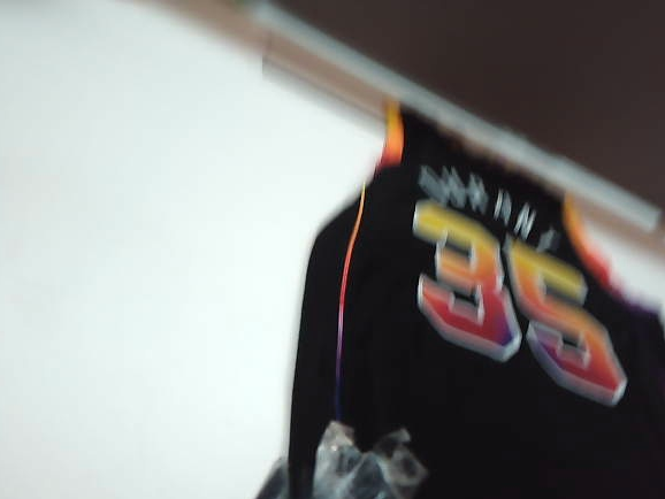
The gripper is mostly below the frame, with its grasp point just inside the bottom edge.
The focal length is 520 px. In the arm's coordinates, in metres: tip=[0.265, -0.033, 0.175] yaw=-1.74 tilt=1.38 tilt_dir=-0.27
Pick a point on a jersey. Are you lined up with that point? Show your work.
Jersey: pixel (486, 379)
Where the gripper would land, going straight down: below the image
Error right in the image ≈ 0.198 m
Error up in the image ≈ 0.193 m
Image right, in the arm's axes = (cos(yaw), sin(yaw)) = (cos(-1.74), sin(-1.74)) = (-0.168, -0.986)
Image up, in the arm's axes = (-sin(yaw), cos(yaw)) = (0.986, -0.168)
Move = error right · image right + error up · image up = 0.198 · (-0.168, -0.986) + 0.193 · (0.986, -0.168) = (0.157, -0.228) m
Target = tip + move = (0.265, -0.033) + (0.157, -0.228) = (0.422, -0.261) m
Distance to move = √(0.157² + (-0.228)²) = 0.277 m
Lined up (within 0.02 m)? 0.277 ≥ 0.02, so no
